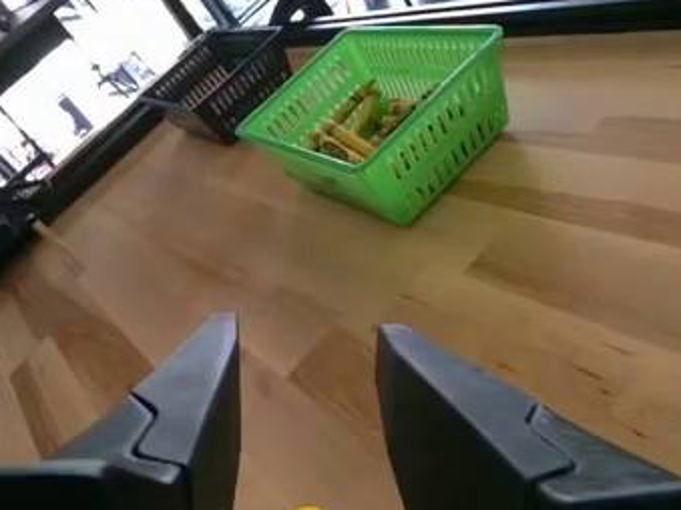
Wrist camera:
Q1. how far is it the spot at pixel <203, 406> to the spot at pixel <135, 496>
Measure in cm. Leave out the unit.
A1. 2.8

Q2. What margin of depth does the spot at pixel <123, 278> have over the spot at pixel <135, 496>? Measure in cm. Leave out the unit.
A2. 45.4

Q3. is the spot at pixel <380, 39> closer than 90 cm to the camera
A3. Yes.

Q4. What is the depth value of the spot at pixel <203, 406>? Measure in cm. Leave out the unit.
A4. 7.2

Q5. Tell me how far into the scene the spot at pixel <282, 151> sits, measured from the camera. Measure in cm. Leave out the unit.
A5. 40.1

